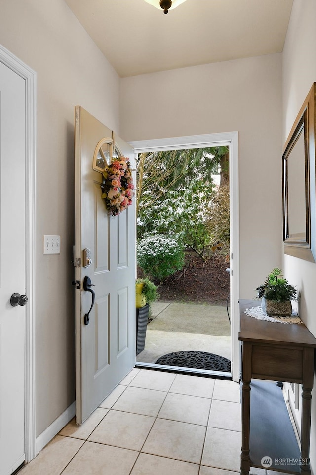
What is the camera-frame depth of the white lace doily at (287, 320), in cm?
177.3
